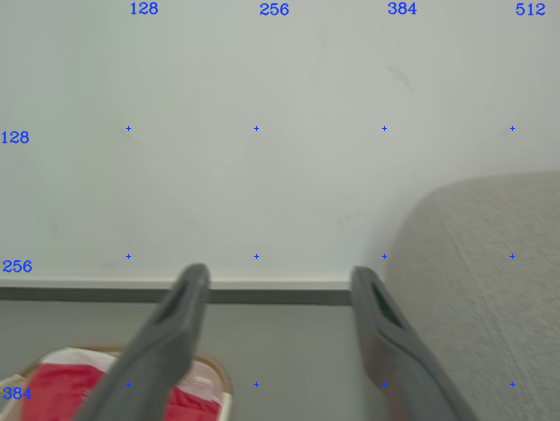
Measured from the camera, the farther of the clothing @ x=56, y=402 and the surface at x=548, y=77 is the surface at x=548, y=77.
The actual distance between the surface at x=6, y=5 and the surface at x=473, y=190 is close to twenty-seven inches.
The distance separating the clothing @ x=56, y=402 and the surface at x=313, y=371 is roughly fifteen inches.
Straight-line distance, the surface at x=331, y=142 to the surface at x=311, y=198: four inches.
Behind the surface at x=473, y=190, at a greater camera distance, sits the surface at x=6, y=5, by five inches.
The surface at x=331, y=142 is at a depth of twenty-three inches.
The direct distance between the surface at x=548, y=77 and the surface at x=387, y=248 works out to fourteen inches.
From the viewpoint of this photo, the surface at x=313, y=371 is twenty-four inches away.
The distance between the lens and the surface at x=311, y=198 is twenty-five inches.
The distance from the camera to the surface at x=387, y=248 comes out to twenty-six inches.
